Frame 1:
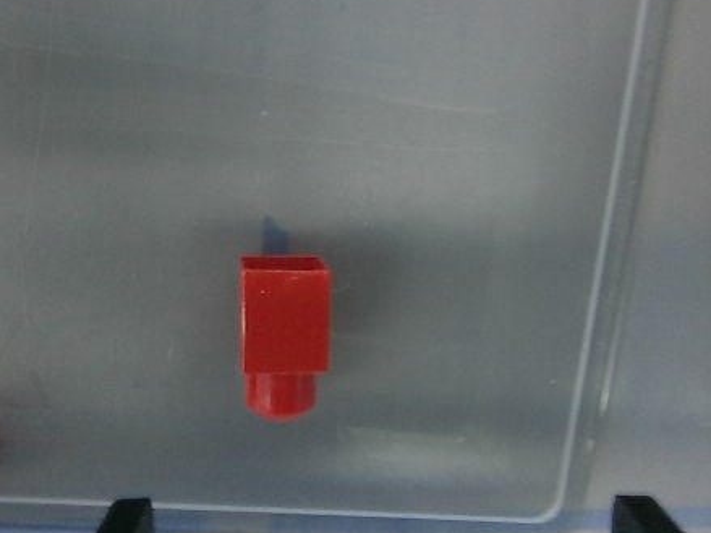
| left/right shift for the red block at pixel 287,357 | 2.7 cm left |
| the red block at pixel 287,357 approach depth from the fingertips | 10.2 cm |
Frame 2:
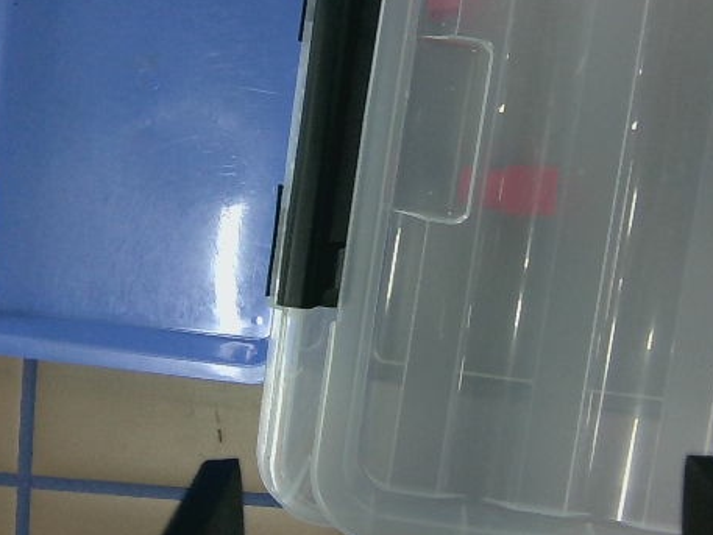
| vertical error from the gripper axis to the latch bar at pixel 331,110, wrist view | 8.3 cm up |
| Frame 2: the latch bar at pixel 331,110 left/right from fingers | 4.9 cm left |
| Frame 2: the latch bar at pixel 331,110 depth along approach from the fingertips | 17.6 cm |
